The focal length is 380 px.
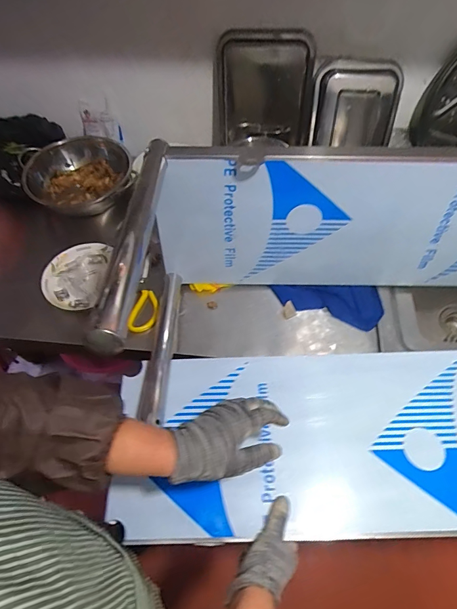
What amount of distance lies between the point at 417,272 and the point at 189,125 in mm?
739

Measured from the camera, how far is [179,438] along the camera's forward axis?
0.44m

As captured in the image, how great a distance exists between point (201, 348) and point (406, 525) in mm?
441

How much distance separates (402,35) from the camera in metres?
0.79

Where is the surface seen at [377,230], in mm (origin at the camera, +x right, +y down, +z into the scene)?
(284, -142, 717)

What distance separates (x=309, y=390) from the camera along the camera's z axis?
2.116 ft

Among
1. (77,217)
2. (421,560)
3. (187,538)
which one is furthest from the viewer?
(421,560)

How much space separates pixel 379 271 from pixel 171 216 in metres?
0.44

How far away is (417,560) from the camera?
118.7 cm

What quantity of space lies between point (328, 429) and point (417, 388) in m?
0.17

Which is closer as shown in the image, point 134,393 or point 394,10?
point 134,393

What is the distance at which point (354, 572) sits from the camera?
1.21 metres

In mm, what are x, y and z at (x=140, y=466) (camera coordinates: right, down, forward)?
(-98, 181, 420)

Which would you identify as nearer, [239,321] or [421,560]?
[239,321]

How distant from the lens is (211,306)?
31.25 inches

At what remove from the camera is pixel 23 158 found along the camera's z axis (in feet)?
3.47

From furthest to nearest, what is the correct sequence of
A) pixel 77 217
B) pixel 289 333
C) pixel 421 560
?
pixel 421 560
pixel 77 217
pixel 289 333

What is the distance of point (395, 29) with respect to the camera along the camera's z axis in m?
0.79

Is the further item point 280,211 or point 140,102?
point 140,102

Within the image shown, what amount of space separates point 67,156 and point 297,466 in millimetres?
1007

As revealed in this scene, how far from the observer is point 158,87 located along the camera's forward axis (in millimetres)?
993

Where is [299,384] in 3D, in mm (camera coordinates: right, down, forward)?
(123, 139, 650)

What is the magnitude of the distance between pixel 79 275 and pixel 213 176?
0.42 m
